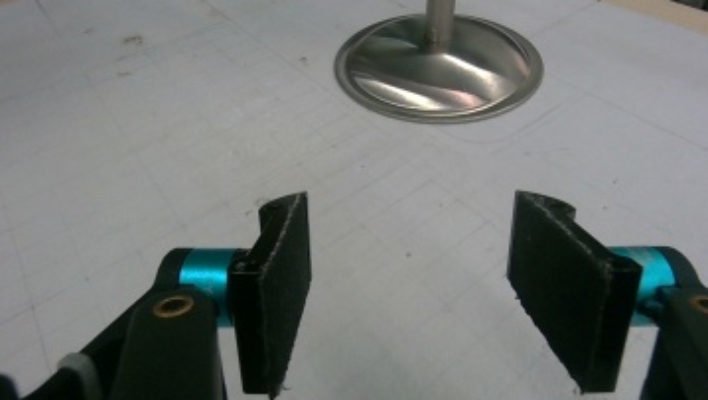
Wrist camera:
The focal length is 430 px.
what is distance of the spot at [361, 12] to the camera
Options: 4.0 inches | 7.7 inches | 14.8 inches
14.8 inches
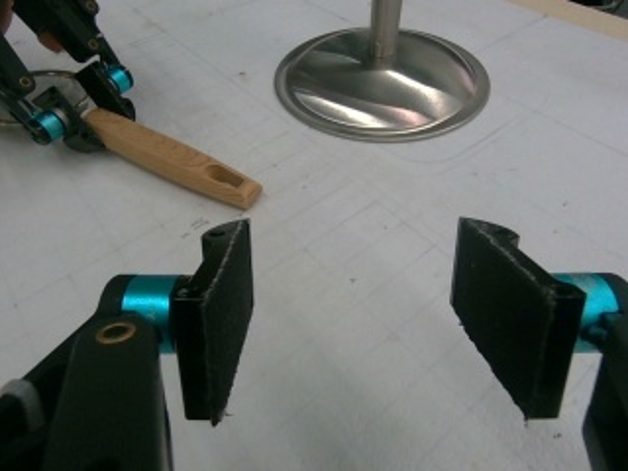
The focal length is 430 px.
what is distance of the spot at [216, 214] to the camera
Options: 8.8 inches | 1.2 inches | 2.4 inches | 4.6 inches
8.8 inches
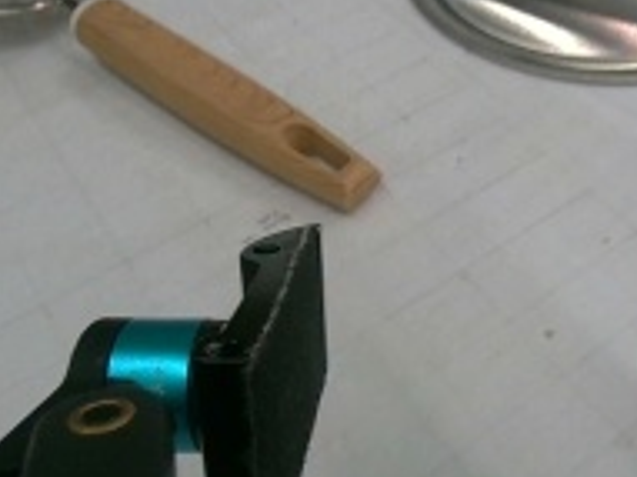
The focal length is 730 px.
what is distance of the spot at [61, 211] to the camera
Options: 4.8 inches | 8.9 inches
8.9 inches
